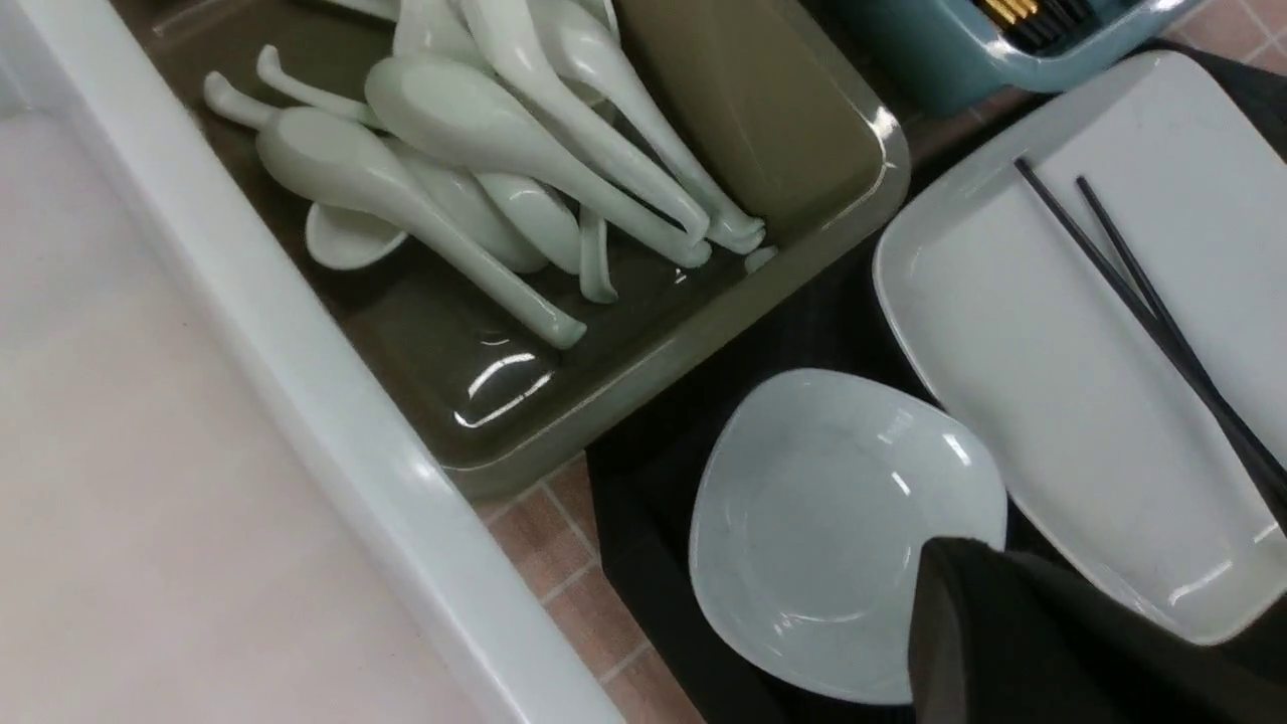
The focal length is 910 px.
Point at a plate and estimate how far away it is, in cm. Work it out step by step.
Pixel: (851, 474)
Edge pixels: (757, 665), (916, 400)
Span in pixels = √((916 - 757)² + (665 - 400)²) = 309 px
Real span ≈ 12.9 cm
Depth = focal length × real span / span in pixels = 910 × 12.9 / 309 = 38.0 cm
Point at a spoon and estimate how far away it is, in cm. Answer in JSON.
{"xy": [439, 104], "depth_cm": 35.4}
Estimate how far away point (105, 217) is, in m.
0.355
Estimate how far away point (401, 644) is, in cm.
33.8
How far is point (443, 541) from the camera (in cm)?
21.7
